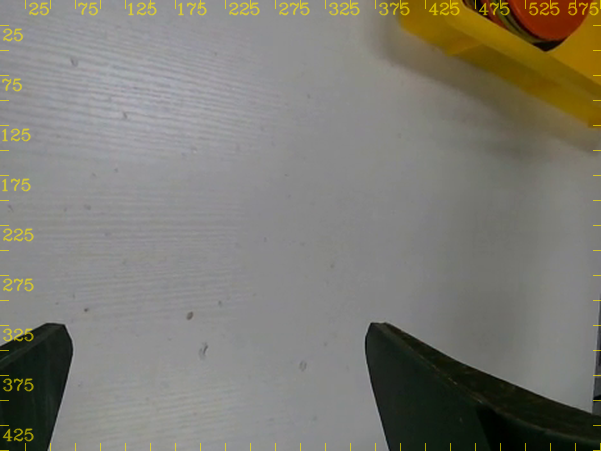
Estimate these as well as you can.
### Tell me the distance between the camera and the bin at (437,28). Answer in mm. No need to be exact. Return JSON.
{"answer_mm": 394}

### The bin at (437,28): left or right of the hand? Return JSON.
{"answer": "right"}

